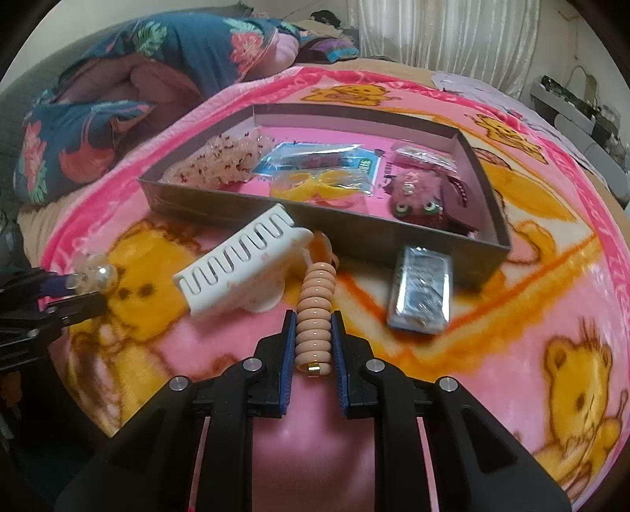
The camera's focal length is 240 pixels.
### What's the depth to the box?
13.5 cm.

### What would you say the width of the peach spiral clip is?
1.5 cm.

